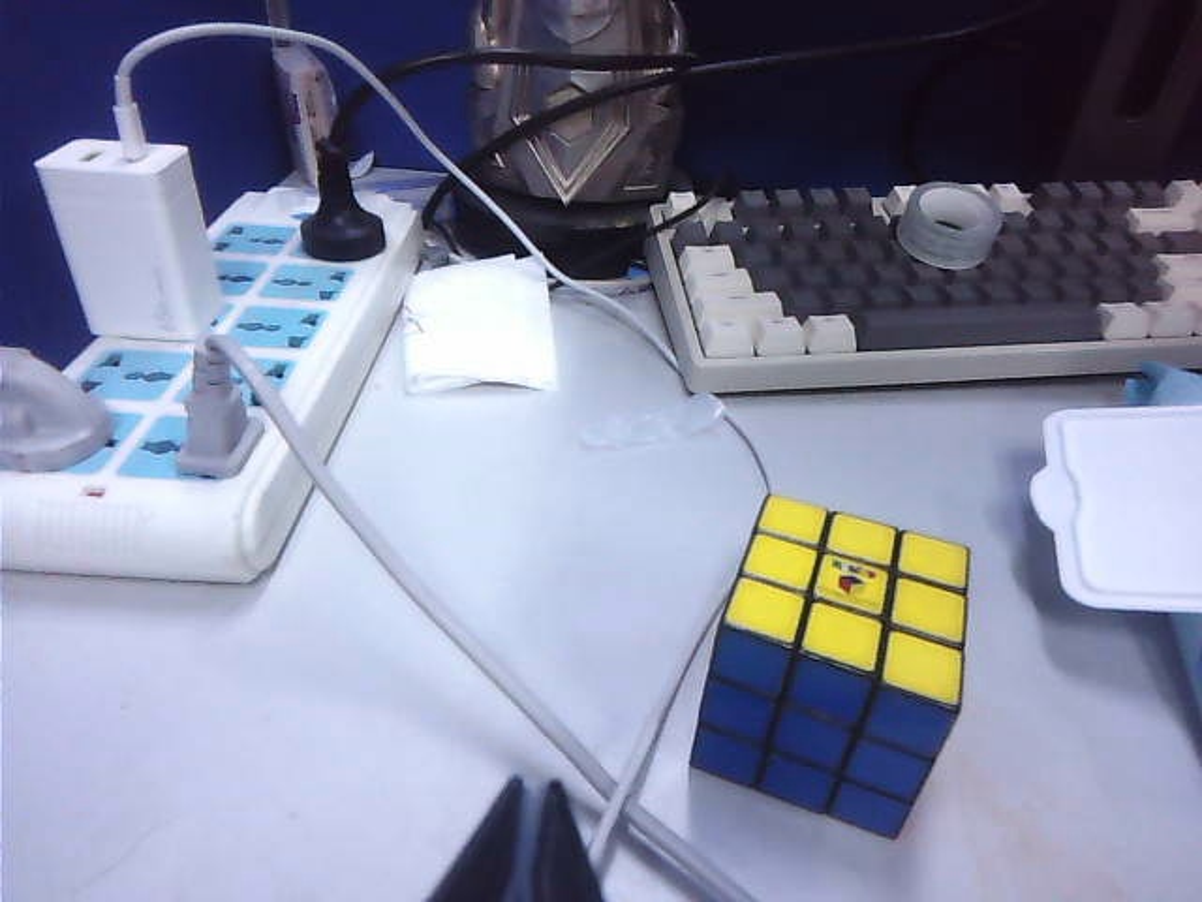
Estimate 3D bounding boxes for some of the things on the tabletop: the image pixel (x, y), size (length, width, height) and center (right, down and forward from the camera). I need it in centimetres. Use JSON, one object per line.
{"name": "rubik's cube", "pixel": [834, 683], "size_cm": [5.6, 5.1, 6.3], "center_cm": [6.2, 6.0, 23.1]}

